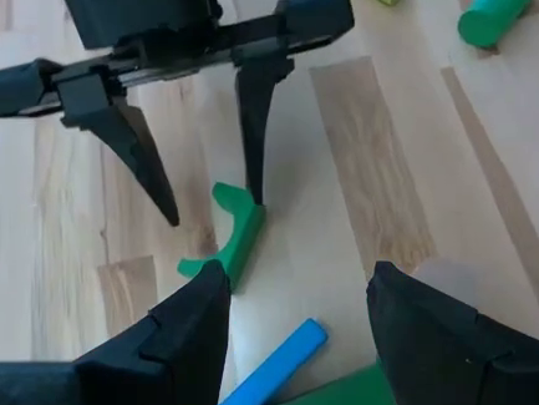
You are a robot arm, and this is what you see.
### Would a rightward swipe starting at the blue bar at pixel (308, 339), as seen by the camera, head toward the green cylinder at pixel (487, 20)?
yes

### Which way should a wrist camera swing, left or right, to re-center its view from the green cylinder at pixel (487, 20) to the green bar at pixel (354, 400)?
left

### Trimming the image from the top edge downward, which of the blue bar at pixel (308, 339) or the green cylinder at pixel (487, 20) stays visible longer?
the blue bar

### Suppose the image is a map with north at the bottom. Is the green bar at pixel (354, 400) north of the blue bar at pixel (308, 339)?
yes

